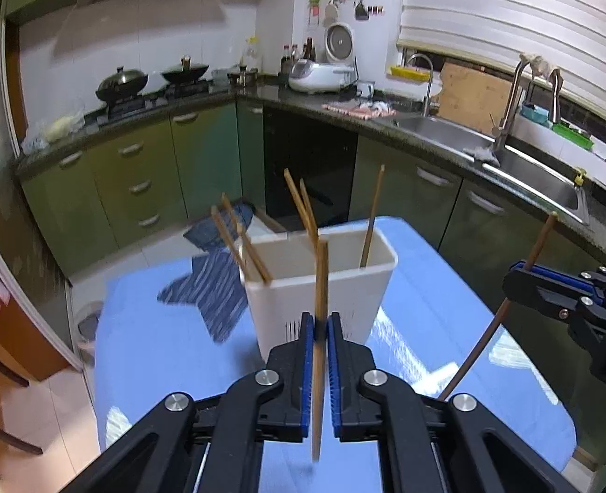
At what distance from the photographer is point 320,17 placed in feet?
4.501

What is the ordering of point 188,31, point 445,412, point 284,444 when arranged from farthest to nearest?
point 188,31 > point 284,444 > point 445,412

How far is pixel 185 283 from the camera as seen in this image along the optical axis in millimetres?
443

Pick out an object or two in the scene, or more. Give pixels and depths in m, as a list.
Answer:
- blue cloth (158, 348): 0.349 m
- light wooden chopstick (320, 366): 0.134 m
- sink counter (485, 142): 0.908 m
- white utensil holder (284, 304): 0.254 m

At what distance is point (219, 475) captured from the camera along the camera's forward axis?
4.5cm

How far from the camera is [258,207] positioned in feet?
5.868

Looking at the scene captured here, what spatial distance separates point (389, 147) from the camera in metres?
0.863

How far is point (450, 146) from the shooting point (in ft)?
2.584

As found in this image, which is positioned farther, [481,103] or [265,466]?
[481,103]

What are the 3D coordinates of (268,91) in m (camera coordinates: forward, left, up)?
(1.410, 0.199, 0.848)

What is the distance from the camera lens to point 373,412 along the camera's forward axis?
0.067 meters

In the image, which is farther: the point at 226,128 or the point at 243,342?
the point at 226,128

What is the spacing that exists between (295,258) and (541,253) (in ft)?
2.324

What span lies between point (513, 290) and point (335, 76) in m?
1.475

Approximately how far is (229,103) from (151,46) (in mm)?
774

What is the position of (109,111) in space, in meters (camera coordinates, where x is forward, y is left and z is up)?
(1.164, 1.052, 0.724)

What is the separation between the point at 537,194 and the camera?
582 millimetres

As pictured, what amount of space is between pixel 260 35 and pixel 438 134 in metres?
1.632
